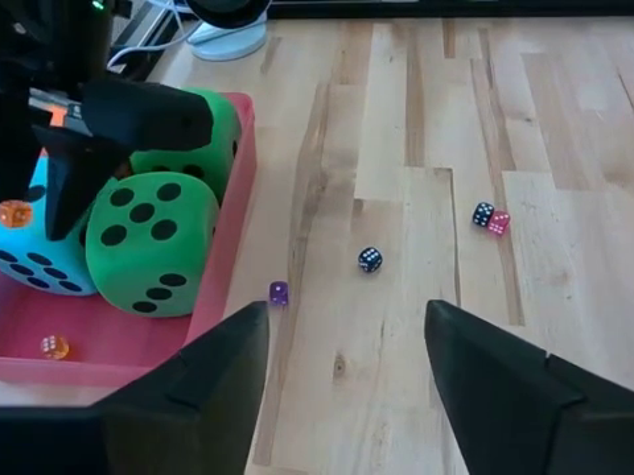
Q: If someone said the black die at pixel [482, 213] is to the right of the small purple die at pixel [279, 293] in this photo, would they be right? Format: JSON
A: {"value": "yes"}
Q: Tapping the small purple die at pixel [279, 293] on its left side as the camera sees it: will that move the small purple die at pixel [279, 293] away from the black die at pixel [482, 213]? Format: JSON
A: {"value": "no"}
Q: For someone behind the camera facing the same way, is the bright green die at pixel [149, 244] on their right-hand side? Format: JSON
A: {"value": "no"}
Q: In standard pixel coordinates, does the bright green die at pixel [149, 244] have a larger x-coordinate than the dark blue die at pixel [370, 259]? Format: JSON
A: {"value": "no"}
